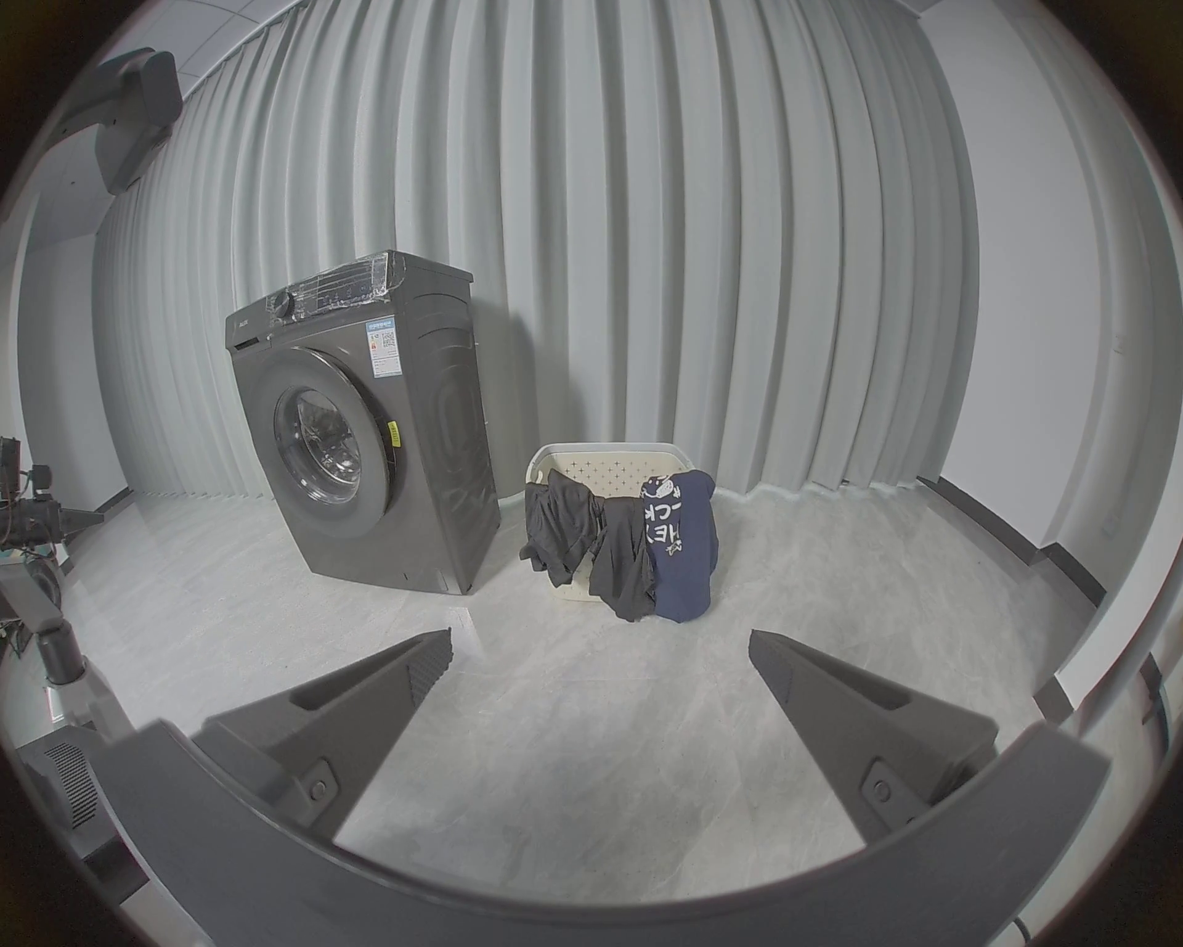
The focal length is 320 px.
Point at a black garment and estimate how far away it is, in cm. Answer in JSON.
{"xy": [621, 570], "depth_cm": 66.9}
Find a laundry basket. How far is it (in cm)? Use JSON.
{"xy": [605, 468], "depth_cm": 89.4}
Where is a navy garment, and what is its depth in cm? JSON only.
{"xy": [679, 521], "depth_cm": 63.4}
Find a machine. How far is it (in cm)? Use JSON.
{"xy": [355, 363], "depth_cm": 53.2}
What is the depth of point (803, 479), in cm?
122.2
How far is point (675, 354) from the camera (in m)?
1.055
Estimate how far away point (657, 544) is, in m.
0.661
